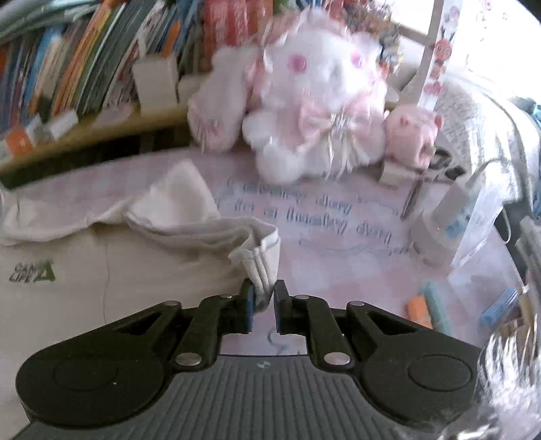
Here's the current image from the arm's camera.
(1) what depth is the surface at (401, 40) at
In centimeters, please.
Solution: ~24.9 cm
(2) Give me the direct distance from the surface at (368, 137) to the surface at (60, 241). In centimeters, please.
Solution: ~33.8 cm
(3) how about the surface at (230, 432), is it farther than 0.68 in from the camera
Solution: Yes
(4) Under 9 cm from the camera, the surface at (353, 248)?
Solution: No
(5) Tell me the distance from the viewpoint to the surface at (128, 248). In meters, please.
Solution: ~0.210 m
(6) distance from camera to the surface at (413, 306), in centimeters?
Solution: ~17.2 cm
